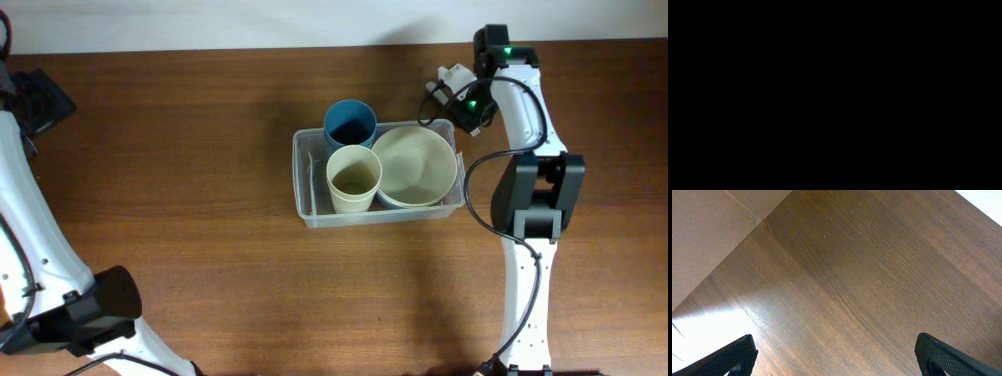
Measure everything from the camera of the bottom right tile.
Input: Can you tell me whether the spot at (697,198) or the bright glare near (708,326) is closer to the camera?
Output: the spot at (697,198)
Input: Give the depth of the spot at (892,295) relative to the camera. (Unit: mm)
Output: 423 millimetres
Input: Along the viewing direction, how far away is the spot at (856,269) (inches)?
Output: 17.3 inches
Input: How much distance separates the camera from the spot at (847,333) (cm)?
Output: 42.5 centimetres
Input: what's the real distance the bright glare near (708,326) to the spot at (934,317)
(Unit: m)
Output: 0.607 metres
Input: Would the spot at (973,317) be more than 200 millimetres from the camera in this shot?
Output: yep
